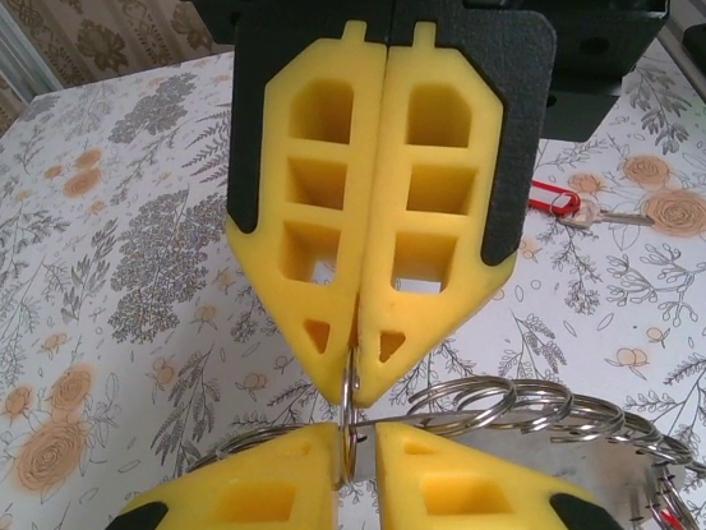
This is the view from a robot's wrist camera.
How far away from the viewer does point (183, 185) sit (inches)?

17.2 inches

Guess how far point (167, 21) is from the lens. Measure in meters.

0.626 meters

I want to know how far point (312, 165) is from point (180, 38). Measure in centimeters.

65.9 centimeters

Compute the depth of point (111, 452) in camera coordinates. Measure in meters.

0.283 meters

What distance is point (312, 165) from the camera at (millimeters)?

86 millimeters

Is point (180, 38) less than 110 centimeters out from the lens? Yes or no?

yes

